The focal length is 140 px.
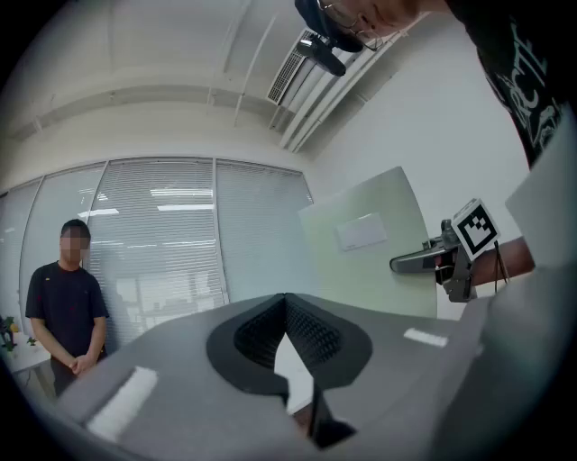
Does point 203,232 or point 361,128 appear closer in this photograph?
point 203,232

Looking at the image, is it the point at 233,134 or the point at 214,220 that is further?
the point at 233,134

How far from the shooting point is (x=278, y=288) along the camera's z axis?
1024 mm

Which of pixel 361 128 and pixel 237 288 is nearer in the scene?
pixel 237 288

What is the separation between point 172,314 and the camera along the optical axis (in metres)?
0.610

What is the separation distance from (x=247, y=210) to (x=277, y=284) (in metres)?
0.661

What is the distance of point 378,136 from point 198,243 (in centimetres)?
198.6

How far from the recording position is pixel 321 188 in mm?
1729

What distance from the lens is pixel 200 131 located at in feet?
3.727

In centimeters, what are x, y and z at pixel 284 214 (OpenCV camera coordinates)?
(-3.3, -14.1, 127.6)

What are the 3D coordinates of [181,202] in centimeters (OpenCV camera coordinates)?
(-79.4, -20.6, 85.6)

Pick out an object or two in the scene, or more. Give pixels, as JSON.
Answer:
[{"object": "board", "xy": [361, 242]}]

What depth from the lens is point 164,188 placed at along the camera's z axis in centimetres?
80.7

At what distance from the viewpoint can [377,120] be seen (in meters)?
1.139

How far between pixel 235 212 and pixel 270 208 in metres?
0.322

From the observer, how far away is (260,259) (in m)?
1.030

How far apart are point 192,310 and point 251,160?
1367mm

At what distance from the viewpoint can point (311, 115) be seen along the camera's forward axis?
1.345 metres
